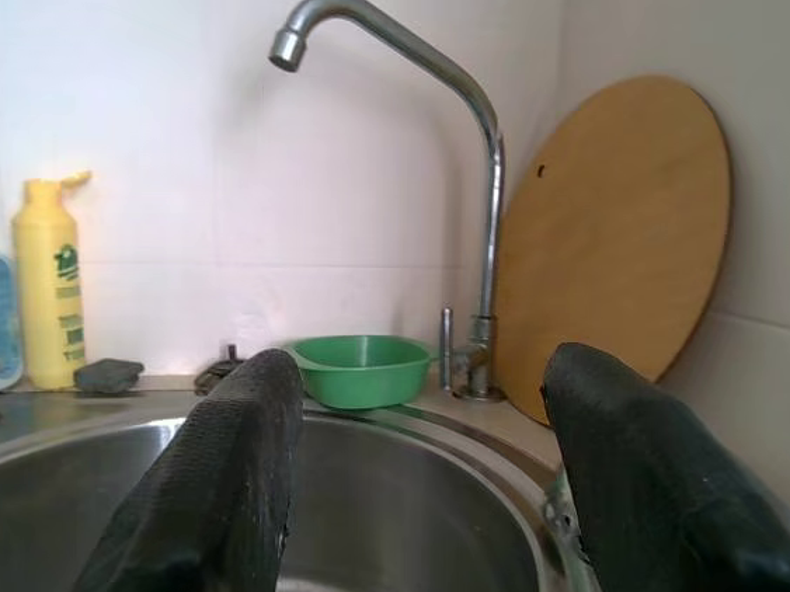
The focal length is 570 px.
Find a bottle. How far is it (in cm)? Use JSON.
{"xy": [47, 257], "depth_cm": 50.3}
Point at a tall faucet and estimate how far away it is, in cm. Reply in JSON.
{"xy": [474, 357], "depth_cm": 52.8}
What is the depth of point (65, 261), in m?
0.512
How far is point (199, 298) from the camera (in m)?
0.568
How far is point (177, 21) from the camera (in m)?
0.524
